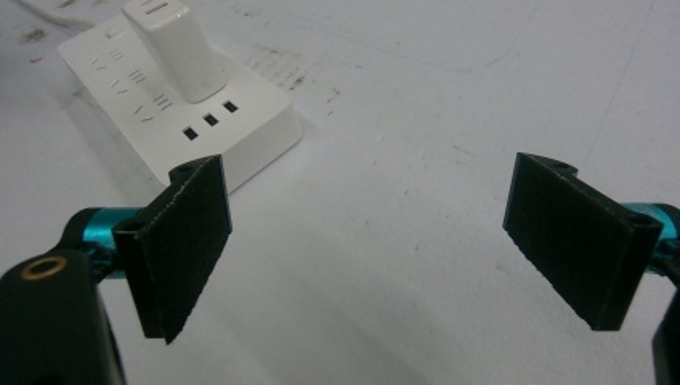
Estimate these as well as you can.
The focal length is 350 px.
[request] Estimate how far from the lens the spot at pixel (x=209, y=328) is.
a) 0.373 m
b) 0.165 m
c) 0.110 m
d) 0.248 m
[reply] b)
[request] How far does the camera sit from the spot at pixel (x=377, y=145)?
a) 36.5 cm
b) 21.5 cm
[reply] b)
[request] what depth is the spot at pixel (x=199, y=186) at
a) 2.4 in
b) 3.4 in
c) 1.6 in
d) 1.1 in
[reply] b)
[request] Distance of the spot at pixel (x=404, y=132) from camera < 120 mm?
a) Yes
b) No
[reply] b)
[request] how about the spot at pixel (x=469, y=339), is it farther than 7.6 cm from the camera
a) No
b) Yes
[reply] b)
